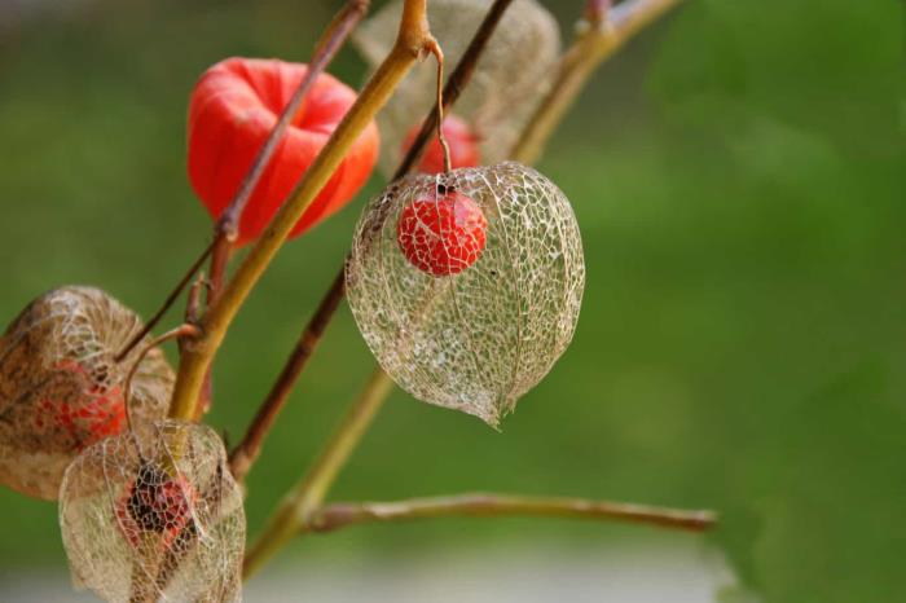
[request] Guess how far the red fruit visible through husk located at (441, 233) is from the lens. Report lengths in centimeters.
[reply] 28.9 cm
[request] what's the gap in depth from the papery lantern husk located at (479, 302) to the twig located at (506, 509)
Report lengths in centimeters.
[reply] 7.8 cm
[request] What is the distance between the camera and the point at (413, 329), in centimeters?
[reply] 30.2 cm
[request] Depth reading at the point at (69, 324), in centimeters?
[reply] 32.5 cm
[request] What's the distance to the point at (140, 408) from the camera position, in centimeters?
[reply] 33.2 cm
